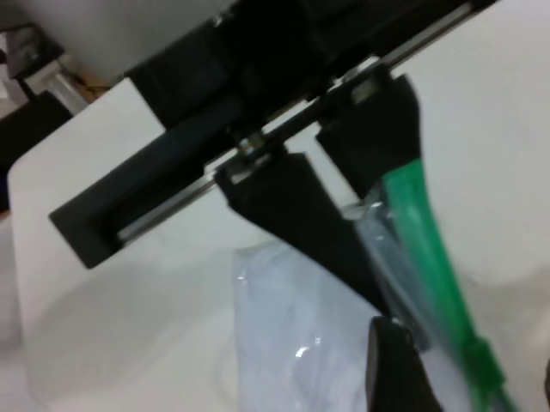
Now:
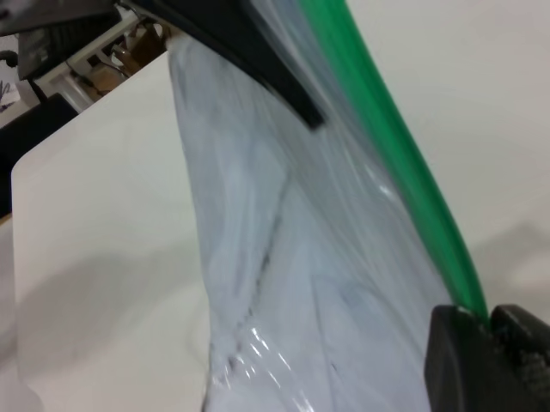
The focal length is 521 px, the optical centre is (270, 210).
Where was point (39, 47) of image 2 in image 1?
[28, 45]
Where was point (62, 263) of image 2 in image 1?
[68, 276]
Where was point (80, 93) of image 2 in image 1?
[72, 92]
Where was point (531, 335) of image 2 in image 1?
on the gripper
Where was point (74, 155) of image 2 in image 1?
[76, 163]
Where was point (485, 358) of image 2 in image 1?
on the gripper
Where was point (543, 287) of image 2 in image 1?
out of view
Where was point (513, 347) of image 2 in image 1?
on the gripper
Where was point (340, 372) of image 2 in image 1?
out of view
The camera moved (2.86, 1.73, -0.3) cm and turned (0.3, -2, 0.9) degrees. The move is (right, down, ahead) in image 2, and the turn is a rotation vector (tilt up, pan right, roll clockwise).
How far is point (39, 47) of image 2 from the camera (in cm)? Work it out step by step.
Match in image 1: (28, 45)
Lens distortion: small
Without the rotation = (28, 45) rotated by (-0.3, 2, -0.9) degrees = (48, 54)
Disparity in x = 48 - 39 = 9 px, too small to triangulate
Estimated depth: about 123.1 cm
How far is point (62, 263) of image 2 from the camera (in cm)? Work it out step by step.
Match in image 1: (68, 276)
Lens distortion: small
Without the rotation = (68, 276) rotated by (-0.3, 2, -0.9) degrees = (90, 281)
Disparity in x = 90 - 62 = 28 px
Pixels from centre = 90 - 270 = -180 px
Depth = (focal length * move right - pixels from centre * move ahead) / disparity = (521 * 2.86 - (-180) * (-0.3)) / 28 = (1490.06 - 54) / 28 = 1436.06 / 28 = 51.3 cm
